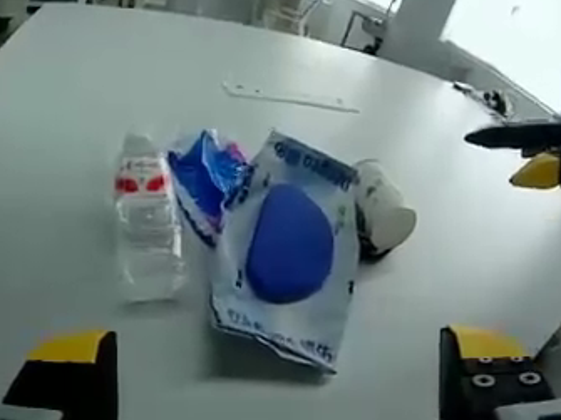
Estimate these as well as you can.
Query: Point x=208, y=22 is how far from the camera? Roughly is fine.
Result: Maybe 95 cm.
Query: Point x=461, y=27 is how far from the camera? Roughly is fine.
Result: Maybe 243 cm.
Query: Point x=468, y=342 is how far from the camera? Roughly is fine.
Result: Maybe 9 cm.
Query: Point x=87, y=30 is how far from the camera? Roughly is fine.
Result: Maybe 64 cm.
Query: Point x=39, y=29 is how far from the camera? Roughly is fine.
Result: Maybe 59 cm.
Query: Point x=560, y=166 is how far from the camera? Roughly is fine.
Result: Maybe 24 cm.
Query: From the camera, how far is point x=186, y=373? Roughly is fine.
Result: That's 22 cm.
